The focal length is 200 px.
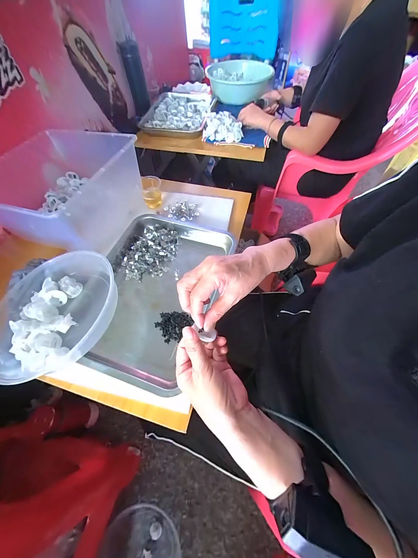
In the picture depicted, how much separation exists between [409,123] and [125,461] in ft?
4.741

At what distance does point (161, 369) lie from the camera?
0.359m

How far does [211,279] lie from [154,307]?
22.2cm

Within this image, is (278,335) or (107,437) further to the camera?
(107,437)

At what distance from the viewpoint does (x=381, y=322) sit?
0.182 metres

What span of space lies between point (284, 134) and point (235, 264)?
0.659 meters

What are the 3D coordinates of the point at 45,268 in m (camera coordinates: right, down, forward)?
(-0.342, -0.021, 0.417)

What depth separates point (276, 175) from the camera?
79.8 centimetres

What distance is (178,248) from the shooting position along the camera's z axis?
49.9cm

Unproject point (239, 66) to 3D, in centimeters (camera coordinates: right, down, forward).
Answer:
(12.3, -85.8, 80.4)

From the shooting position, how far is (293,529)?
157mm

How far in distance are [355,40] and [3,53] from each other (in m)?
0.851

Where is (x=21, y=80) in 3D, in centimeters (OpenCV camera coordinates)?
(-46.2, -48.8, 49.0)

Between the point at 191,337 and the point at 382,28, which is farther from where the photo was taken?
the point at 382,28

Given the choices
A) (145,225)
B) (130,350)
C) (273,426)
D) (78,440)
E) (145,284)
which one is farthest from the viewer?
(78,440)

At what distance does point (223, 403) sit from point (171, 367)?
15.9 cm

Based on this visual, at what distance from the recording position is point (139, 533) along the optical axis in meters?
0.633

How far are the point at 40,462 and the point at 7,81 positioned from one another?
100.4cm

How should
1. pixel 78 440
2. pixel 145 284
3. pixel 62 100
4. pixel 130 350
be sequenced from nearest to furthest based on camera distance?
pixel 130 350, pixel 145 284, pixel 62 100, pixel 78 440

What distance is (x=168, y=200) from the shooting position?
1.922 ft

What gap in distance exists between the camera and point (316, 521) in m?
0.163

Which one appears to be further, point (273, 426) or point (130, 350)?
point (130, 350)

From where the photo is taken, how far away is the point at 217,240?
0.486m
